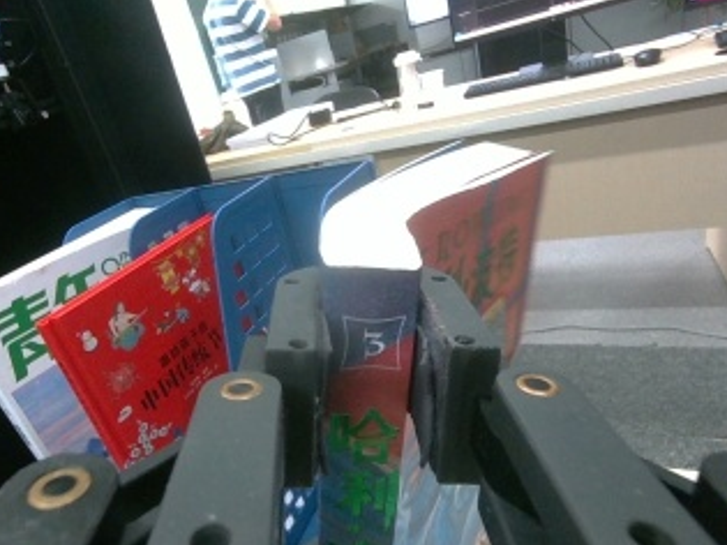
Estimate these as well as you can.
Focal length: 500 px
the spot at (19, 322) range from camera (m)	0.342
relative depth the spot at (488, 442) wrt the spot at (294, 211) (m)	-0.317
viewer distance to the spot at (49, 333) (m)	0.287
